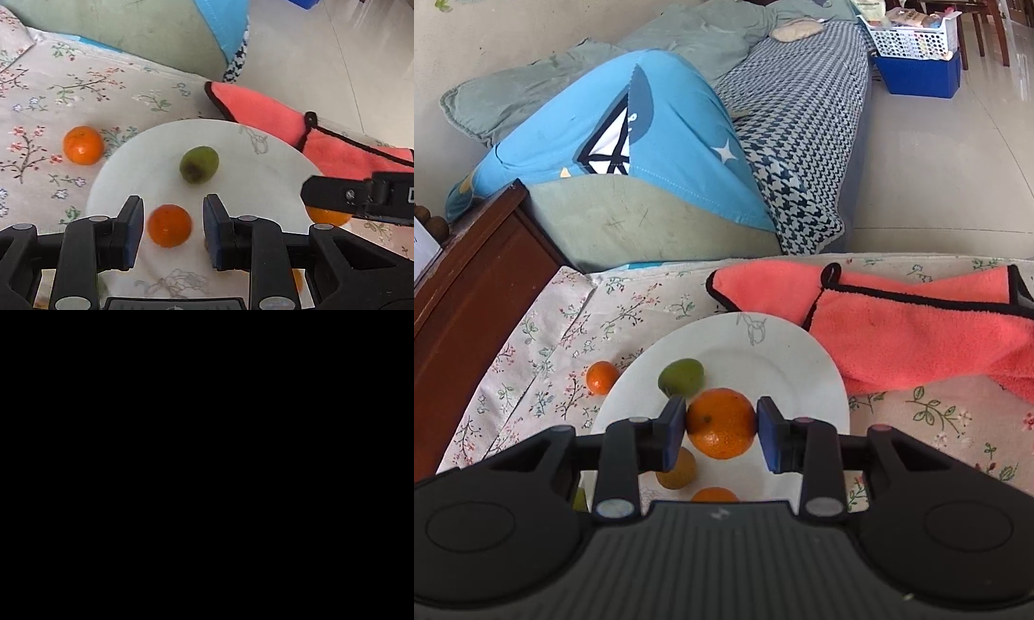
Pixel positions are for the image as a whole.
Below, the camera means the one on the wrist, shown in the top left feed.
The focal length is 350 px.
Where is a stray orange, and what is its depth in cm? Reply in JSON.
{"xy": [82, 146], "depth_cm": 26.3}
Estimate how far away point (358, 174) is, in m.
0.294
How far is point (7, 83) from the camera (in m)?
0.331
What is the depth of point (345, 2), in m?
1.955
